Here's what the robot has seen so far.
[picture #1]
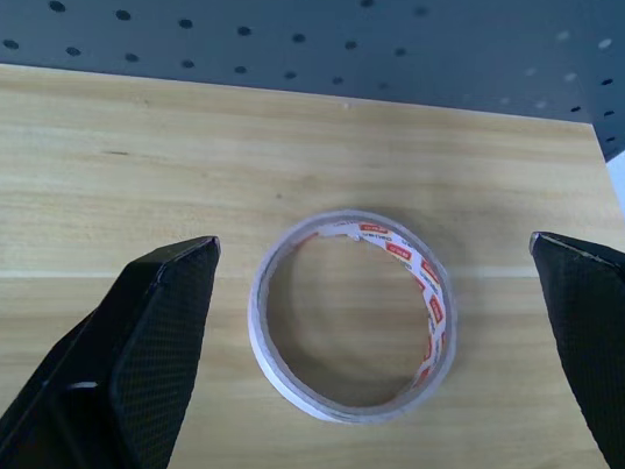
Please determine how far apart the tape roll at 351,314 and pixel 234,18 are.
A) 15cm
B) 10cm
A)
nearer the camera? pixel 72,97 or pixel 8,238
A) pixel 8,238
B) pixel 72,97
A)
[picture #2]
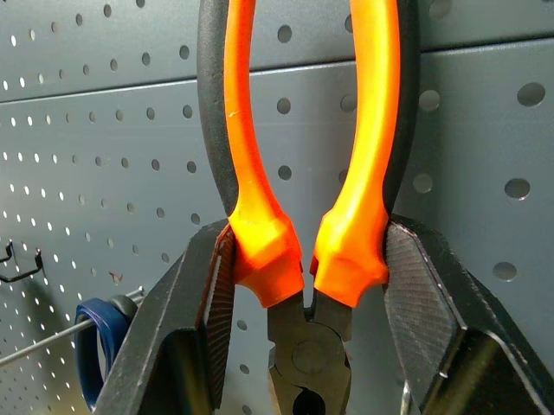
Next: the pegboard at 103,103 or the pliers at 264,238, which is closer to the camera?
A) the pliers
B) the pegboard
A)
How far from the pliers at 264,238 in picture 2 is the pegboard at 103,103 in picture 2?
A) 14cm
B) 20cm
A)
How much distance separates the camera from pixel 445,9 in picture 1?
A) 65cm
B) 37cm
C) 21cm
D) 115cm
C)
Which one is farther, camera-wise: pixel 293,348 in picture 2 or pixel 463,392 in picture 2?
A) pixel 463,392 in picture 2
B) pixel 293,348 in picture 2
B)
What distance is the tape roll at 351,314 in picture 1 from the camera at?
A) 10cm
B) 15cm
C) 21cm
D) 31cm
C)
